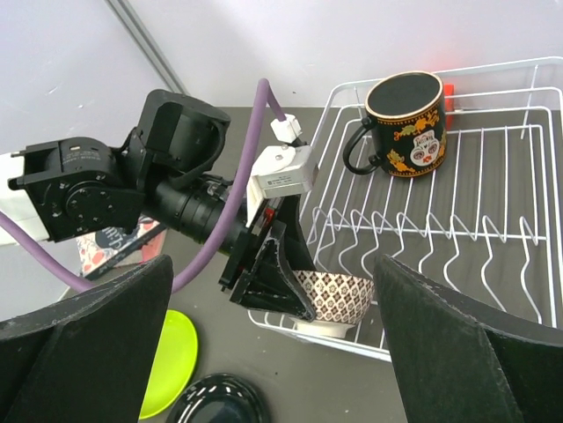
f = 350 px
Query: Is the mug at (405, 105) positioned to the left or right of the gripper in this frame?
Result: right
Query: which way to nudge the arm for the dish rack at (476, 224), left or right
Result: right
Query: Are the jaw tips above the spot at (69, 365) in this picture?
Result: yes
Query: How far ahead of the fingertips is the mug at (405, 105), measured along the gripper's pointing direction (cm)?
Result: 31.4 cm
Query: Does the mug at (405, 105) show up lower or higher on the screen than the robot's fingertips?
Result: higher
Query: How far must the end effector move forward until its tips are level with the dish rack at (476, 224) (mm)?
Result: 196 mm
